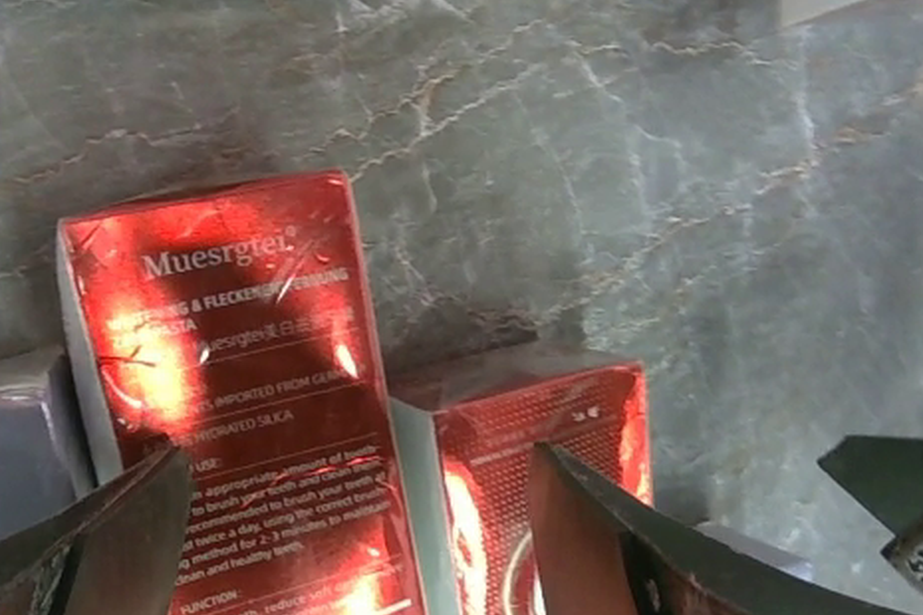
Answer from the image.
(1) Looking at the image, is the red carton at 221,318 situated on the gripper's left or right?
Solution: From what I can see, left.
